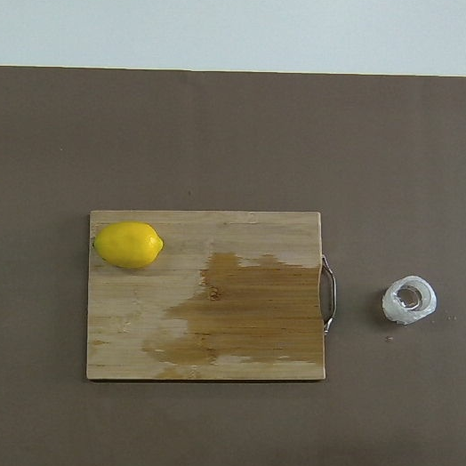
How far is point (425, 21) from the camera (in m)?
0.956
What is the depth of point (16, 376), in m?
0.860
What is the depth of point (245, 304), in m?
0.864
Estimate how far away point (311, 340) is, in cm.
86.1
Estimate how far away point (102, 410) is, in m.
0.860
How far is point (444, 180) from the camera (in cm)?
90.7
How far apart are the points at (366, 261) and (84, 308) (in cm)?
41.7
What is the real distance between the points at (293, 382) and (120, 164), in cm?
40.9
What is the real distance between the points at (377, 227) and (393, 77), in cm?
24.0
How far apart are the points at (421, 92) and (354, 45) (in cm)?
12.7
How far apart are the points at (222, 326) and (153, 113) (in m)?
0.344
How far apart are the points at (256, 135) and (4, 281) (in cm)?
43.4
